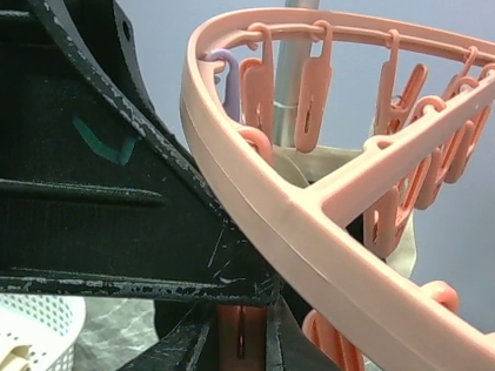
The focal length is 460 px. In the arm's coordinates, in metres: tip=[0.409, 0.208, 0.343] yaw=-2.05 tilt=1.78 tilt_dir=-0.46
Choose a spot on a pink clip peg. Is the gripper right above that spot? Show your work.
Pink clip peg: at (240, 343)
Going straight down, the gripper lands at: (242, 306)
Gap right in the image ≈ -0.001 m
Gap up in the image ≈ -0.039 m
Image right, in the arm's axes = (cos(yaw), sin(yaw)) = (cos(-2.05), sin(-2.05)) = (-0.461, -0.887)
Image up, in the arm's axes = (-sin(yaw), cos(yaw)) = (0.887, -0.461)
Move = gap right × image right + gap up × image up = -0.001 × (-0.461, -0.887) + (-0.039) × (0.887, -0.461) = (-0.034, 0.019) m
Target = tip + move = (0.409, 0.208) + (-0.034, 0.019) = (0.375, 0.227) m
Length of the move = √((-0.034)² + 0.019²) = 0.039 m
Lined up (within 0.02 m)? 0.039 ≥ 0.02, so no
